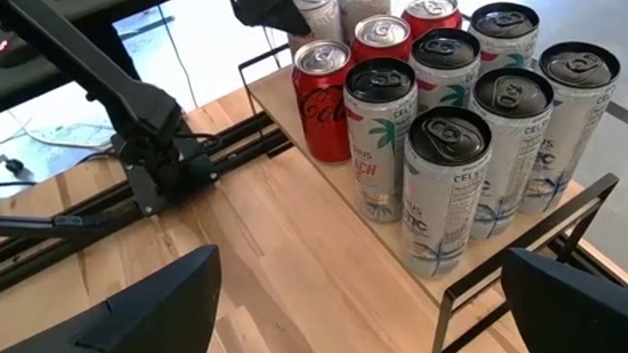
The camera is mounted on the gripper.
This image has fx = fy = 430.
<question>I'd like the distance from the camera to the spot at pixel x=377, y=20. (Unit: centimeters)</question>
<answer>Approx. 43.7 cm.</answer>
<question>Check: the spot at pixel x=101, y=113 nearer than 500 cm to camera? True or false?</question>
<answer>True.</answer>
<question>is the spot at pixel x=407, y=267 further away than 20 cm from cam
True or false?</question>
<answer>True.</answer>
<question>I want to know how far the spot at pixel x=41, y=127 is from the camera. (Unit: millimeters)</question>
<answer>Approx. 2249 mm.</answer>
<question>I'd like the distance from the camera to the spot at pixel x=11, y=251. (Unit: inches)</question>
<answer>Approx. 25.5 in.</answer>
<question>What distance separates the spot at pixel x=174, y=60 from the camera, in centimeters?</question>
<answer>Approx. 246.6 cm.</answer>
